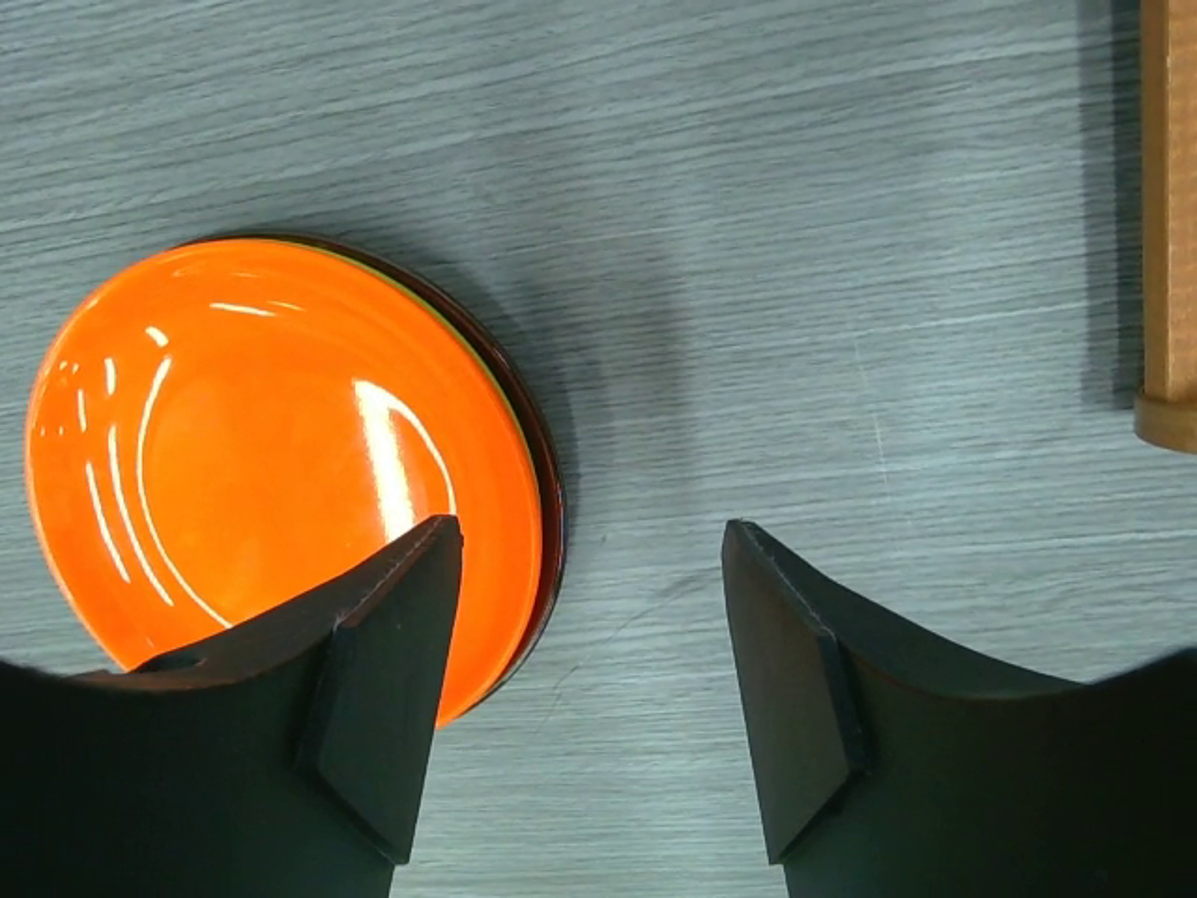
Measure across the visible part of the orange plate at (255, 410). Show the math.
Physical size ~ 14.6 cm
Opposite edges: (29, 422), (539, 514)
Size in the image = sqrt((539 - 29)**2 + (514 - 422)**2) = 518 px
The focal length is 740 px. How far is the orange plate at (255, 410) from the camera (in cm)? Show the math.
Depth = focal length * physical size / size in the image = 740 * 14.6 / 518 = 20.9 cm
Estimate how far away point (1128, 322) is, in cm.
19.0
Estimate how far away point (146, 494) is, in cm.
21.8
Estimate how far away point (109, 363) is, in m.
0.200
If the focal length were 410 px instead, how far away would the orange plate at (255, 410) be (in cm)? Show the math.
Depth = focal length * physical size / size in the image = 410 * 14.6 / 518 = 11.6 cm
